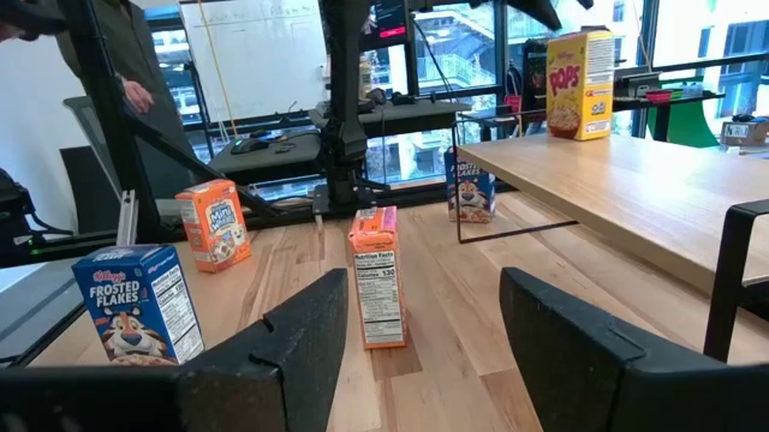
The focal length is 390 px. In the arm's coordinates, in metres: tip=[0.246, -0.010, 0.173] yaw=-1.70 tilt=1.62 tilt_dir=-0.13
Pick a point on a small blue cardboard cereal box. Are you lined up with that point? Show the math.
Small blue cardboard cereal box: at (129, 276)
Where the gripper would land, going straight down: below the image
Error right in the image ≈ -0.248 m
Error up in the image ≈ 0.203 m
Image right, in the arm's axes = (cos(yaw), sin(yaw)) = (cos(-1.70), sin(-1.70)) = (-0.129, -0.992)
Image up, in the arm's axes = (-sin(yaw), cos(yaw)) = (0.992, -0.129)
Move = error right * image right + error up * image up = -0.248 * (-0.129, -0.992) + 0.203 * (0.992, -0.129) = (0.233, 0.220) m
Goal = tip + move = (0.246, -0.010) + (0.233, 0.220) = (0.479, 0.210) m
Length of the move = sqrt(0.233^2 + 0.220^2) = 0.320 m
Lined up (within 0.02 m)? 0.320 >= 0.02, so no
